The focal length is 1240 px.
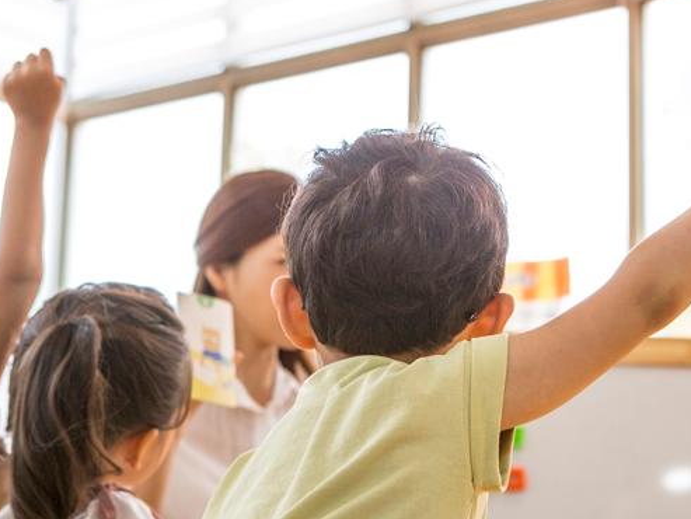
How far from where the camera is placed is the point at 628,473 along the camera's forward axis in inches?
97.7

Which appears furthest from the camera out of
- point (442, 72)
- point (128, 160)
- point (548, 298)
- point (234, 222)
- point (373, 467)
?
point (128, 160)

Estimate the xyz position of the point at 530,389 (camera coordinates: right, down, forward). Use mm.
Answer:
(136, 96, 904)

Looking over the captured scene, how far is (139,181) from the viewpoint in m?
6.51

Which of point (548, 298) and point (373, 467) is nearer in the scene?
point (373, 467)

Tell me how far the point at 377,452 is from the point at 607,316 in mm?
200

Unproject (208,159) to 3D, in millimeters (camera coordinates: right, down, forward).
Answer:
(-676, -494, 6185)

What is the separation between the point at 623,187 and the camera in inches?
191

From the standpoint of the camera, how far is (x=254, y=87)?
20.0ft

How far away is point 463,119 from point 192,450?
3553mm

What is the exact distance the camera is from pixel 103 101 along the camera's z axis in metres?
6.69

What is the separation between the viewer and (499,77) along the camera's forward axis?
5312 millimetres

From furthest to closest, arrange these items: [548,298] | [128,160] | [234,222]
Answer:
[128,160] → [548,298] → [234,222]

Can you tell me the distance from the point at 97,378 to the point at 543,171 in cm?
382

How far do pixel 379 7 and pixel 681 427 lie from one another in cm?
346

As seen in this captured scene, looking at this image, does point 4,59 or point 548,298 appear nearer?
point 548,298

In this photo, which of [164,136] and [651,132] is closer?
[651,132]

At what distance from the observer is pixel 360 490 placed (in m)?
0.94

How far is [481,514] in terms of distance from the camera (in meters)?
1.00

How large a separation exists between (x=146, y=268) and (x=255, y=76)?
3.73ft

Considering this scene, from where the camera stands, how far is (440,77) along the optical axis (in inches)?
216

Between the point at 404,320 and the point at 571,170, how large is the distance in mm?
4094

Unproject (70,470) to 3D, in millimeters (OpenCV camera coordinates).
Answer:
(-307, 237, 1405)
